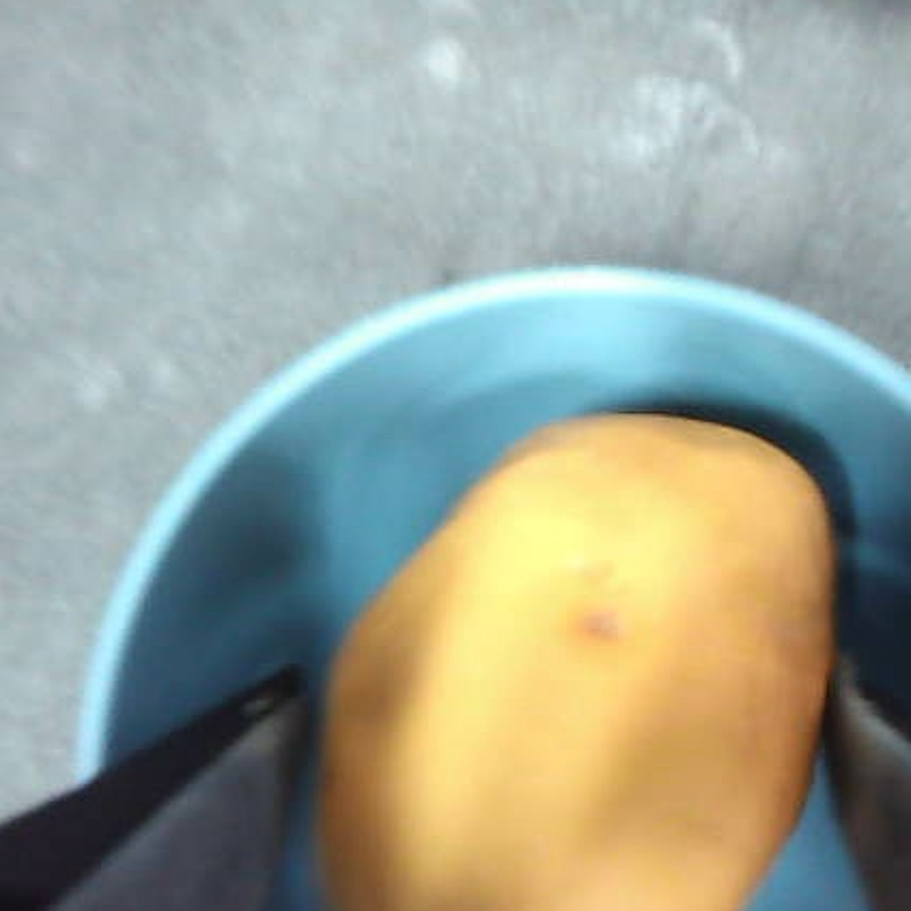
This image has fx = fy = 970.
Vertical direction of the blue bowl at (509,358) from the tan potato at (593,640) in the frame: up
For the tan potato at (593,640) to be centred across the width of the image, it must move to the left.
